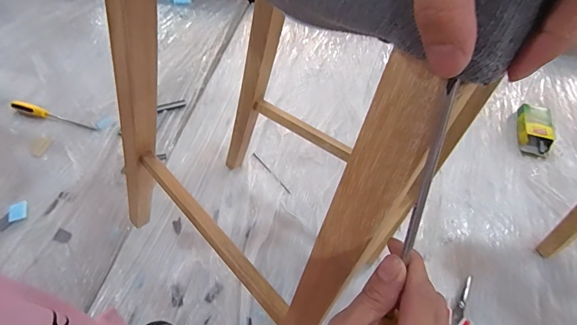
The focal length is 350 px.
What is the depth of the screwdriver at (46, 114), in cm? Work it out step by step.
Edge pixels: (11, 102), (97, 130)
Real size across the line of sight ≈ 26.4 cm
Size in pixels = √((97 − 11)² + (130 − 102)²) = 90 px
Depth = focal length × real size ÷ size in pixels = 350 × 26.4 ÷ 90 = 102.7 cm
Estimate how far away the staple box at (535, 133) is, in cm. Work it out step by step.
Edge pixels: (535, 105), (535, 155)
Real size across the line of sight ≈ 13.8 cm
Size in pixels = 155 − 105 = 50 px
Depth = focal length × real size ÷ size in pixels = 350 × 13.8 ÷ 50 = 96.6 cm
